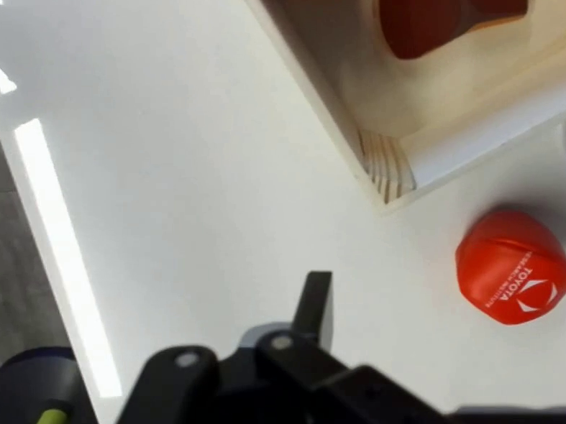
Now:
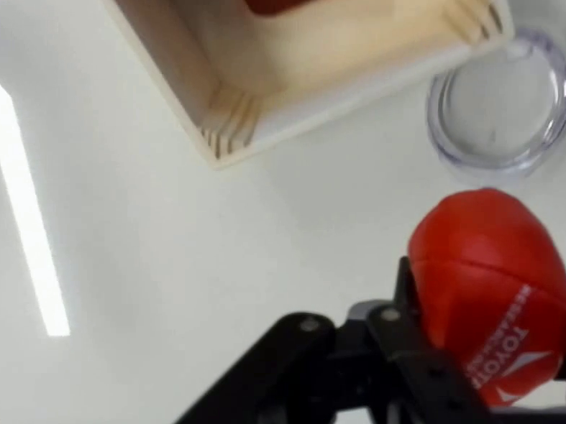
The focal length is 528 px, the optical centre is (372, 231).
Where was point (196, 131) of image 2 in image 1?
[367, 179]
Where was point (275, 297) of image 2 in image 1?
[406, 340]
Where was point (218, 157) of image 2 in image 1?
[386, 202]
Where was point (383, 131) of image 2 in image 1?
[517, 159]
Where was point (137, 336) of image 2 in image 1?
hidden
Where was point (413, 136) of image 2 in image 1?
[548, 161]
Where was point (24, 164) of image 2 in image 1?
[165, 231]
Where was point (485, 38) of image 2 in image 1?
out of view
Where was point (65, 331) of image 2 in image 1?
hidden
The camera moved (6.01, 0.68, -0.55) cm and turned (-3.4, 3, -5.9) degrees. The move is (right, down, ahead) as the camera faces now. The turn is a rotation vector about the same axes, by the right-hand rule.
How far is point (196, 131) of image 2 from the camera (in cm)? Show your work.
Match in image 1: (367, 179)
Lens distortion: small
Without the rotation = (367, 179) rotated by (3.4, -3, 5.9) degrees = (346, 145)
Parallax in x = 346 - 196 = 150 px
Pixels from centre = 346 - 372 = -26 px
Depth = (focal length × move right - pixels from centre × move ahead) / parallax = (528 × 6.01 - (-26) × (-0.55)) / 150 = (3173.28 - 14.3) / 150 = 3158.98 / 150 = 21.1 cm
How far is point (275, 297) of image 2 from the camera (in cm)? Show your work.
Match in image 1: (406, 340)
Lens distortion: small
Without the rotation = (406, 340) rotated by (3.4, -3, 5.9) degrees = (368, 309)
Parallax in x = 368 - 275 = 93 px
Pixels from centre = 368 - 372 = -4 px
Depth = (focal length × move right - pixels from centre × move ahead) / parallax = (528 × 6.01 - (-4) × (-0.55)) / 93 = (3173.28 - 2.2) / 93 = 3171.08 / 93 = 34.1 cm
